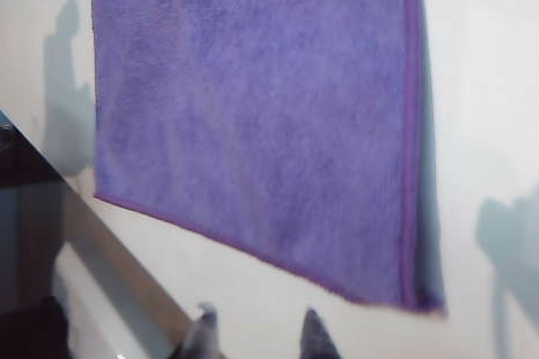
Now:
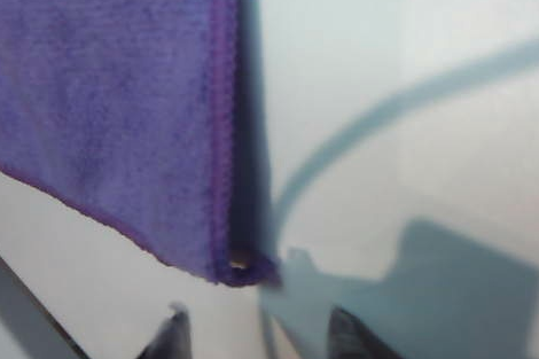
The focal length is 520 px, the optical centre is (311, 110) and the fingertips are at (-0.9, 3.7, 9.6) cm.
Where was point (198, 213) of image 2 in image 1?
[390, 256]
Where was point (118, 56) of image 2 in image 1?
[325, 147]
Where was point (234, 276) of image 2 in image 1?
[415, 306]
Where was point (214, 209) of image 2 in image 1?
[403, 252]
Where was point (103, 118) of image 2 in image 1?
[306, 192]
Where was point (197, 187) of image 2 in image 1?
[389, 237]
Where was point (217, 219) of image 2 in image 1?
[405, 260]
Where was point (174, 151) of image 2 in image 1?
[370, 212]
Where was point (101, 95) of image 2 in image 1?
[307, 175]
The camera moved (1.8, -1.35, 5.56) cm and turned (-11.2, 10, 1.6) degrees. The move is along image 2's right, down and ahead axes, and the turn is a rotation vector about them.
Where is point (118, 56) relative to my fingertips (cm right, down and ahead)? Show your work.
In image 1: (325, 147)
Lens distortion: small
With the camera's turn undone = (325, 147) rotated by (11.2, -10, -1.6) degrees = (233, 45)
Disparity in x = 233 - 118 = 115 px
Pixels from centre = 233 - 311 = -78 px
Depth = (focal length · move right - pixels from centre · move ahead) / disparity = (520 · 1.8 - (-78) · 5.56) / 115 = (936 - (-433.68)) / 115 = 1369.68 / 115 = 11.9 cm
Right of the camera = (x - centre x) · depth / focal length = (118 - 311) · 11.9 / 520 = -4.4 cm
Down from the camera = (y - centre y) · depth / focal length = (56 - 110) · 11.9 / 520 = -1.2 cm
From the fingertips = (right, down, depth) - fingertips = (-4.4, -1.2, 11.9) - (-0.9, 3.7, 9.6) = (-3.5, -4.9, 2.3) cm
Between the fingers? no
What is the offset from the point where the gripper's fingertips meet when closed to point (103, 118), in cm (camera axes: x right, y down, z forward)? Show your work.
In image 1: (306, 192)
Lens distortion: small
With the camera's turn undone = (306, 192) rotated by (11.2, -10, -1.6) degrees = (215, 91)
Disparity in x = 215 - 103 = 112 px
Pixels from centre = 215 - 311 = -96 px
Depth = (focal length · move right - pixels from centre · move ahead) / disparity = (520 · 1.8 - (-96) · 5.56) / 112 = (936 - (-533.76)) / 112 = 1469.76 / 112 = 13.1 cm
Right of the camera = (x - centre x) · depth / focal length = (103 - 311) · 13.1 / 520 = -5.2 cm
Down from the camera = (y - centre y) · depth / focal length = (118 - 110) · 13.1 / 520 = 0.2 cm
From the fingertips = (right, down, depth) - fingertips = (-5.2, 0.2, 13.1) - (-0.9, 3.7, 9.6) = (-4.3, -3.5, 3.5) cm
Between the fingers? no
